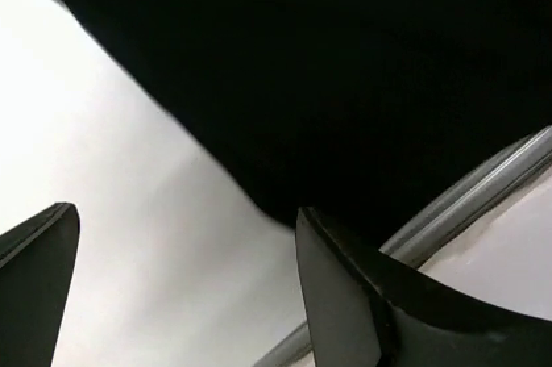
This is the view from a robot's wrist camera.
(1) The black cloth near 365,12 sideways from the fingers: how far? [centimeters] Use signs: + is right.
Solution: 6.2
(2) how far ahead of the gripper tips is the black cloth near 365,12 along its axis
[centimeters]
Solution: 7.4
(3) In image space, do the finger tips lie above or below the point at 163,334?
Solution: above
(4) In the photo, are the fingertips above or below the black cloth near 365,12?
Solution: below
